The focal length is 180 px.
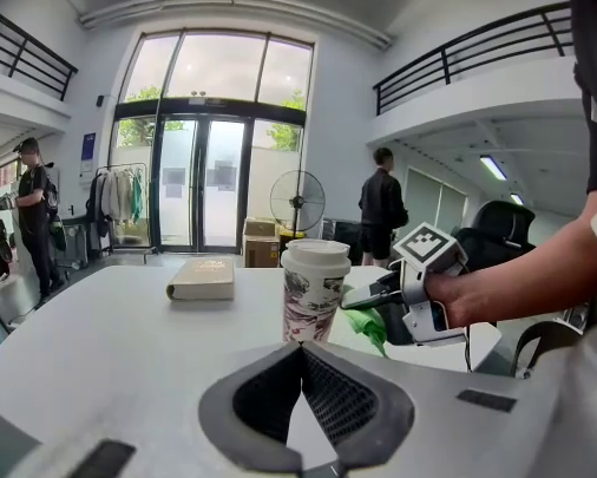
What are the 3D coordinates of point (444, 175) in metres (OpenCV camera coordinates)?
(3.863, -1.776, 3.893)

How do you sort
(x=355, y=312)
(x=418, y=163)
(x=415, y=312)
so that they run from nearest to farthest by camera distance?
(x=415, y=312)
(x=355, y=312)
(x=418, y=163)

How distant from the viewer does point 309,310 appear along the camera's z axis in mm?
200

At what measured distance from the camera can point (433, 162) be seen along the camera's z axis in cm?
369.8

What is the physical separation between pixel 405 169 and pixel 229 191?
3.661m

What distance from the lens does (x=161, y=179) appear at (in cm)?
250.3

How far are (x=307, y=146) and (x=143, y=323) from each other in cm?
317.0

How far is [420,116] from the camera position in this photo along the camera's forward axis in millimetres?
1959

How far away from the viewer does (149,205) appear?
2.430 meters

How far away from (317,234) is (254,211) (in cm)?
119.4

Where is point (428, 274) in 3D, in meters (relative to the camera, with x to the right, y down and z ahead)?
(0.161, 0.041, 0.188)

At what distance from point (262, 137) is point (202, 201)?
1512mm

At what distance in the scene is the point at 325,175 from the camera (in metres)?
3.063

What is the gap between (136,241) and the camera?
258.7cm

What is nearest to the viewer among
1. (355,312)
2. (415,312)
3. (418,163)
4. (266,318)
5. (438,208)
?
(415,312)

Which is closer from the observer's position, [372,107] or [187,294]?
[187,294]

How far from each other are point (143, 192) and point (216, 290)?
121.70 inches

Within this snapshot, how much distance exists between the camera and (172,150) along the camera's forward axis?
2475 mm

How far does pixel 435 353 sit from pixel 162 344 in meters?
0.513

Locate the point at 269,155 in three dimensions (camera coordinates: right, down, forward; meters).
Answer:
(-0.507, -1.491, 3.018)

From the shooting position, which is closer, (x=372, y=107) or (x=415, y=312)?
(x=415, y=312)

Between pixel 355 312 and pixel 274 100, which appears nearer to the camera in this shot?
pixel 355 312

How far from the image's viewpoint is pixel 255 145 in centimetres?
291.1
